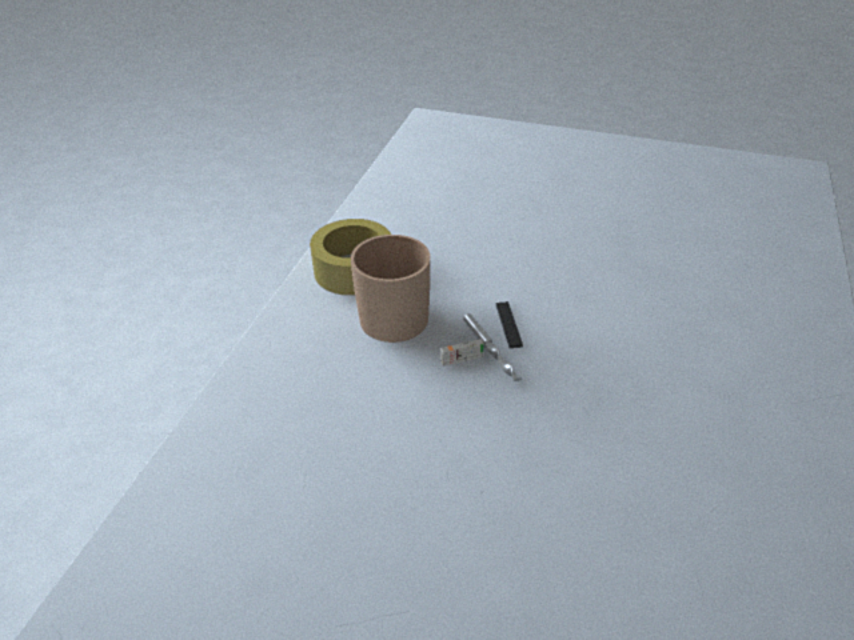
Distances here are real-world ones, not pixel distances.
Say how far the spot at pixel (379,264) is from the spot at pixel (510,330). Roughly 18 centimetres.
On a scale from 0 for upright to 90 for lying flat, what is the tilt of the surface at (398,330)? Roughly 3°.
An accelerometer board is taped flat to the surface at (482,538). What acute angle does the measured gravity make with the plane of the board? Roughly 90°.
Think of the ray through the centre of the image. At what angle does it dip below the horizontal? Roughly 41°.
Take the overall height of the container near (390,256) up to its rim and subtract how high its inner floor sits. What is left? Roughly 9 centimetres.
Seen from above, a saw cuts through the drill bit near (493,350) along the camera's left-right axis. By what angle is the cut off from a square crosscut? Roughly 25°.
